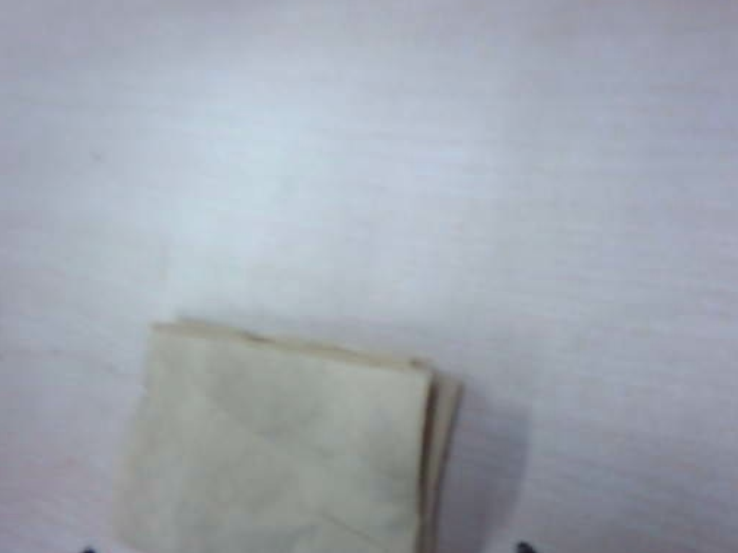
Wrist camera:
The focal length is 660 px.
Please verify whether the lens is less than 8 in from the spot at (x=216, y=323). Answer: yes
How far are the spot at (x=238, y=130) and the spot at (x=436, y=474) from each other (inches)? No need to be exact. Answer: 4 in
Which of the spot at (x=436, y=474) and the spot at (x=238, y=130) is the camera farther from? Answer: the spot at (x=238, y=130)
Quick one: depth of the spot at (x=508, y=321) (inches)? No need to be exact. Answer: 5 in
